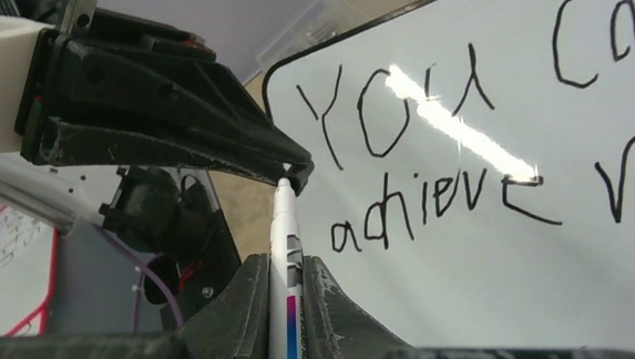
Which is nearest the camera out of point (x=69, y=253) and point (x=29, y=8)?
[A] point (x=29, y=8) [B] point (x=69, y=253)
[A]
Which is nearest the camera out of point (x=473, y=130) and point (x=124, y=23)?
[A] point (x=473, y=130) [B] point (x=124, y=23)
[B]
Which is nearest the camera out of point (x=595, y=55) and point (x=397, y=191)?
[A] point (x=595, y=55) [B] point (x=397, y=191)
[A]
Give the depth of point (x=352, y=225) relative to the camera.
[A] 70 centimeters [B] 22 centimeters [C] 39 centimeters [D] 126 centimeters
[C]
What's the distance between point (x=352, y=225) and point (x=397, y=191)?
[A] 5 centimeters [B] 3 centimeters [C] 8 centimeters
[A]
